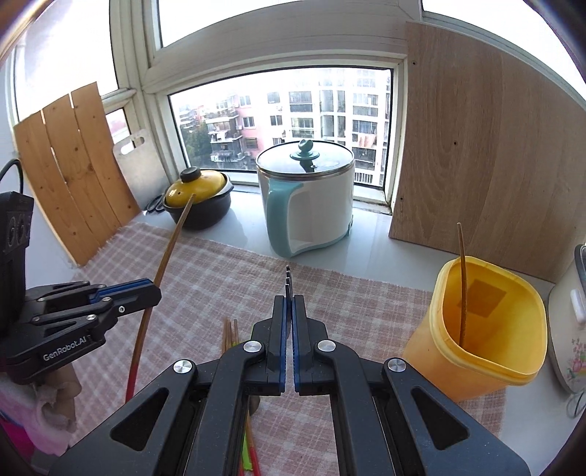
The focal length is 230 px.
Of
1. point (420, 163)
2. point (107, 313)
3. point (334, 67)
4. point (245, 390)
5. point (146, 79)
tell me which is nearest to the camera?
point (245, 390)

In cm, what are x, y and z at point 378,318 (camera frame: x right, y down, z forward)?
(12.6, 10.6, 29.0)

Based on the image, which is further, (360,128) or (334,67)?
(360,128)

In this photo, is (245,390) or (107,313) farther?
(107,313)

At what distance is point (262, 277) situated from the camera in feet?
1.20

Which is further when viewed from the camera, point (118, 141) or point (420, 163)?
point (118, 141)

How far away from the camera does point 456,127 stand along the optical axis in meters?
0.25

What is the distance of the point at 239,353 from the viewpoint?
0.07 metres

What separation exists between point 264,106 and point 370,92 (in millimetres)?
253

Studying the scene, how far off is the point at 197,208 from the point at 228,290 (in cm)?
19.1

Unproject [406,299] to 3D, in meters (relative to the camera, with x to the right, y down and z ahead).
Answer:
(0.179, 0.085, 0.304)

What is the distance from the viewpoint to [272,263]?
1.273ft

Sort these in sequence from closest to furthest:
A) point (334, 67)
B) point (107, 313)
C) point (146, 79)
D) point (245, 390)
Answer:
point (245, 390) → point (107, 313) → point (334, 67) → point (146, 79)

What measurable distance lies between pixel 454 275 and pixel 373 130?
1.221 ft

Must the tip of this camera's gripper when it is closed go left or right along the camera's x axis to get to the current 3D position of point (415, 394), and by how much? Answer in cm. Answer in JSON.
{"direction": "right", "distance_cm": 4.1}

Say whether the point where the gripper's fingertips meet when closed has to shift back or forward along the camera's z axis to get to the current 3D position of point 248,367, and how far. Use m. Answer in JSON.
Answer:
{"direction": "back", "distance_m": 0.058}

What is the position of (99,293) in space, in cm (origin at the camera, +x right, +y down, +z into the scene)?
(-15.1, 3.9, 12.8)

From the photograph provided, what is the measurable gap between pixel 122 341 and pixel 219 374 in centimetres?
36.1

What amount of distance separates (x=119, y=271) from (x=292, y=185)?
427 mm

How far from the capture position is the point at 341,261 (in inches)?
14.91

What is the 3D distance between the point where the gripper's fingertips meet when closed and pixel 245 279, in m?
0.25

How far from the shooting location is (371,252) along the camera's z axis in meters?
0.39

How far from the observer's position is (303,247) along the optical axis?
382mm

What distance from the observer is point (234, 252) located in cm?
41.6

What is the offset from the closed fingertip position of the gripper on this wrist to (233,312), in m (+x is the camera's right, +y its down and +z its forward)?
(-0.085, 0.067, 0.192)

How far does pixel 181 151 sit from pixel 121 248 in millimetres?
383

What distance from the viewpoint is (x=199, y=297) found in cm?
34.5
